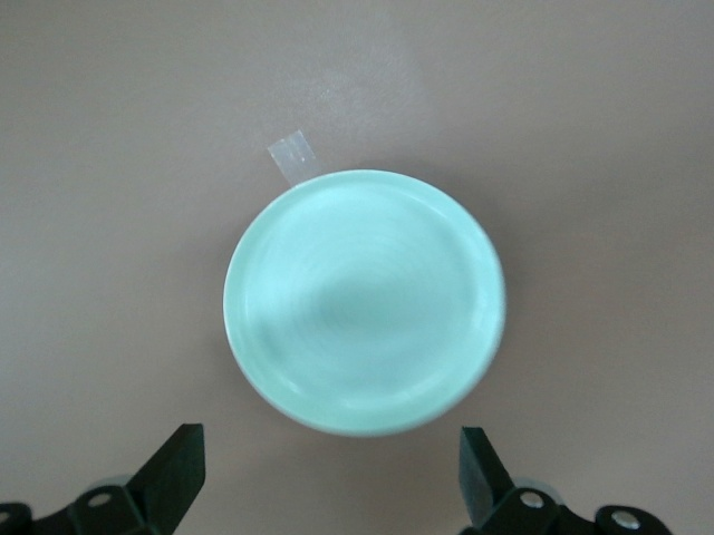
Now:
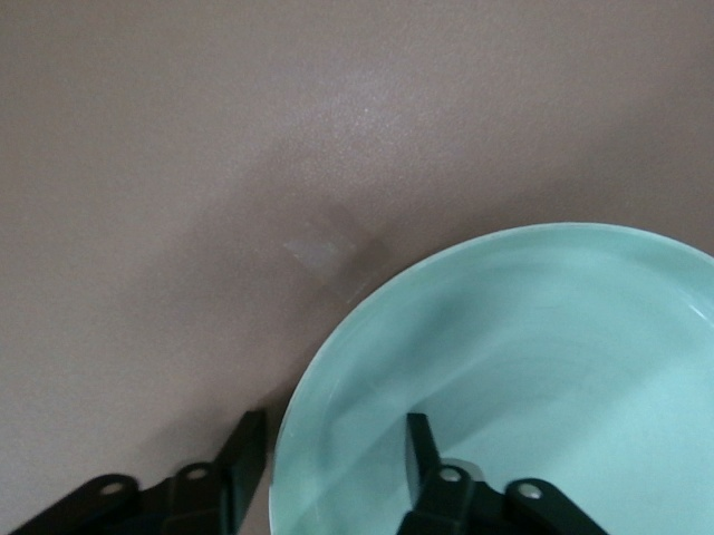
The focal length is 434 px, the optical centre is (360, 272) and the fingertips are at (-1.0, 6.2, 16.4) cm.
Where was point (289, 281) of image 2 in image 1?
[265, 167]
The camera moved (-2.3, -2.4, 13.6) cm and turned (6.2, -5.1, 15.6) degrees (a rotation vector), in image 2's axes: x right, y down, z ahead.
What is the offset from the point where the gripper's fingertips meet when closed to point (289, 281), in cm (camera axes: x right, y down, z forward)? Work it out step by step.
Match in image 1: (265, 167)
Lens distortion: small
With the camera's turn undone = (265, 167) rotated by (-6.2, 5.1, -15.6) degrees = (288, 240)
Shift in y = 240 − 281 = -41 px
Pixels from centre = 240 − 272 = -32 px
Depth = (focal length × move down − pixels from centre × move ahead) / shift = (434 × (-2.4) − (-32) × 13.6) / (-41) = (-1041.6 − (-435.2)) / (-41) = -606.4 / (-41) = 14.8 cm
Right of the camera = (x − centre x) × depth / focal length = (289 − 360) × 14.8 / 434 = -2.4 cm
Down from the camera = (y − centre y) × depth / focal length = (281 − 272) × 14.8 / 434 = 0.3 cm
Offset = (right, down, depth) − fingertips = (-2.4, 0.3, 14.8) − (-1.0, 6.2, 16.4) = (-1.4, -5.9, -1.6) cm
Would closing now pinch that exact spot? no
